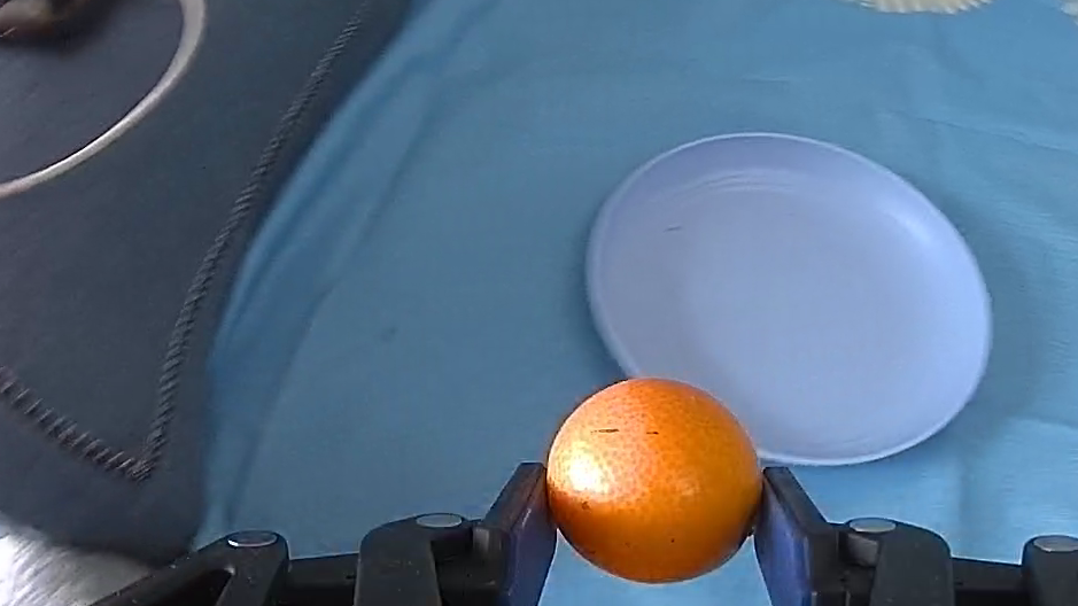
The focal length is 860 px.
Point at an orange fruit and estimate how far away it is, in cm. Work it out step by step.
Position in the image: (654, 473)
Endpoints: (548, 480), (760, 480)
Span in the image = 760 - 548 = 212 px
Real span ≈ 3.3 cm
Distance = focal length · real span / span in the image = 860 · 3.3 / 212 = 13.4 cm
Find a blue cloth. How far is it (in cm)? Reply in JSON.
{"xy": [405, 343], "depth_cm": 38.4}
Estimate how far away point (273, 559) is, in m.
0.088
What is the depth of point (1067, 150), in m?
0.521
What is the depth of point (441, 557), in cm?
9.8
